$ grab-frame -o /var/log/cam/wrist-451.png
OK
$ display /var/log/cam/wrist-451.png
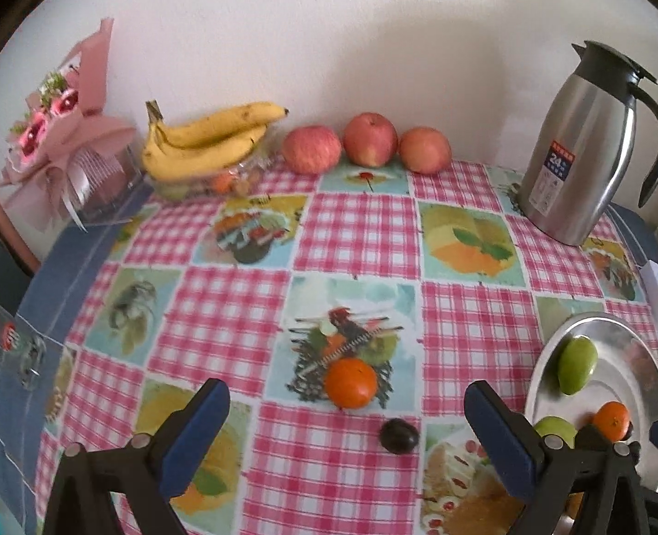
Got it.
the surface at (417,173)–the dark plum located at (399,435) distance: 338 mm
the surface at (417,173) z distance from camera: 374 mm
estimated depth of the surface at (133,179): 450 mm
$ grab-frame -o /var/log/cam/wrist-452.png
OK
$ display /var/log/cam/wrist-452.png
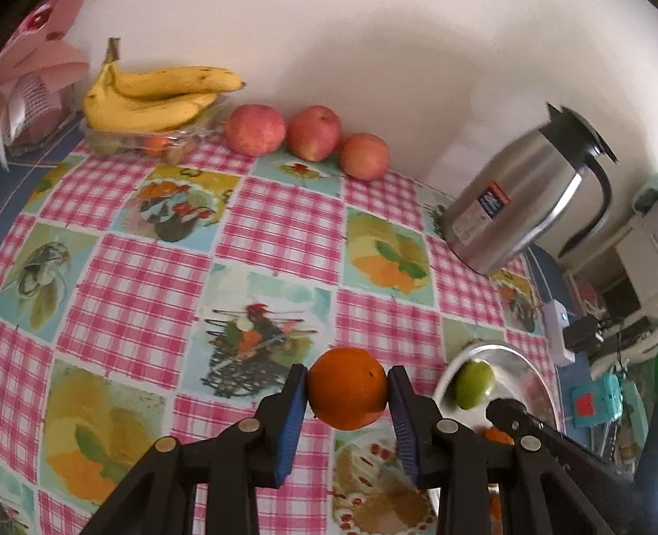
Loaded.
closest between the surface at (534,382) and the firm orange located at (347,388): the firm orange located at (347,388)
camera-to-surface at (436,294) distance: 314 mm
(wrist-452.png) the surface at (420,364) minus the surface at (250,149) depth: -71 mm
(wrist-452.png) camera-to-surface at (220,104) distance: 308 mm
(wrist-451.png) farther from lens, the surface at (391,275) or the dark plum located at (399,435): the surface at (391,275)
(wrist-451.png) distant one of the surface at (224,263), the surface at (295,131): the surface at (295,131)
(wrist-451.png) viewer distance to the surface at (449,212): 310 mm
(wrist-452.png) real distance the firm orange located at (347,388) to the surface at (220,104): 367 mm
